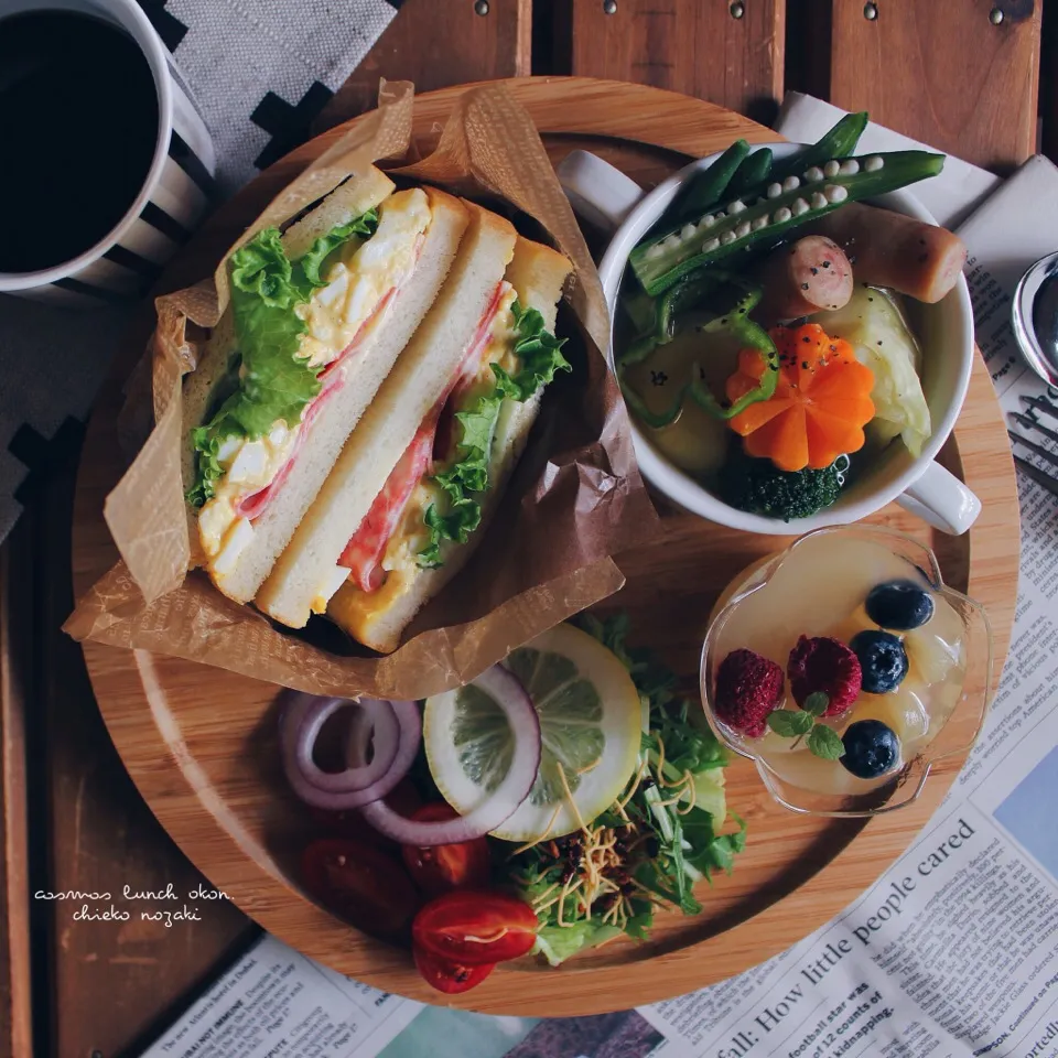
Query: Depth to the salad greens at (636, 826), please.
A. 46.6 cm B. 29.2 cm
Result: A
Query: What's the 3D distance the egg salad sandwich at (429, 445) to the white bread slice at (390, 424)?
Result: 1.3 cm.
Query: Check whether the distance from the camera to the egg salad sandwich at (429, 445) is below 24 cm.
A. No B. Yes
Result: A
